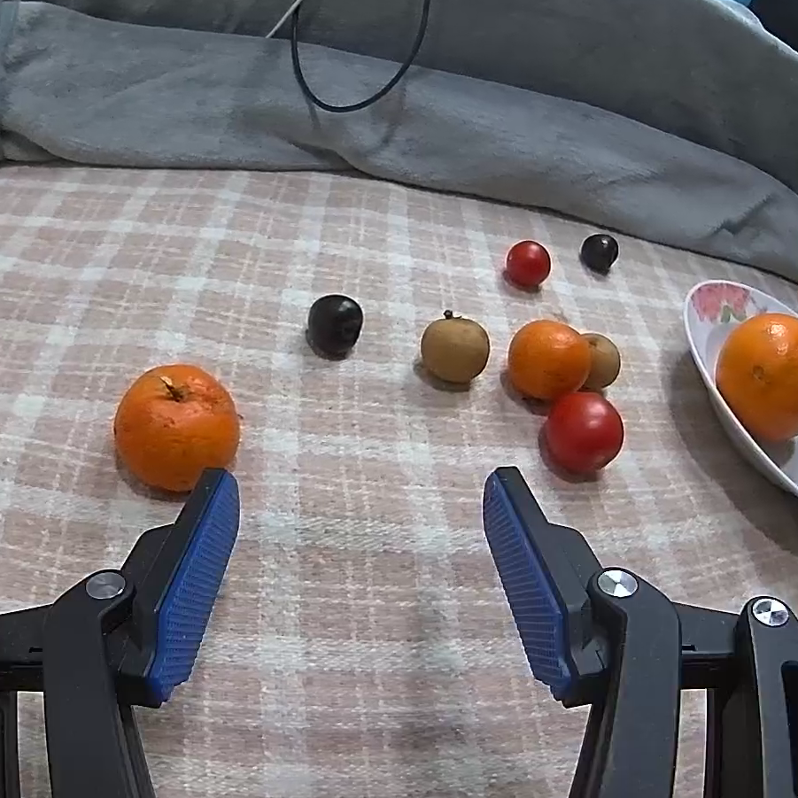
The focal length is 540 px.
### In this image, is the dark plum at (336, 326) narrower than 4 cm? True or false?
true

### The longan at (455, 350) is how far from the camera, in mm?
Around 214 mm.

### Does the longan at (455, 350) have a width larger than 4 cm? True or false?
false

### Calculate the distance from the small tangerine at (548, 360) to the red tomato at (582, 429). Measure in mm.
About 34 mm, straight-line.

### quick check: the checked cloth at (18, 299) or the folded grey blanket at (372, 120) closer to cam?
Going with the checked cloth.

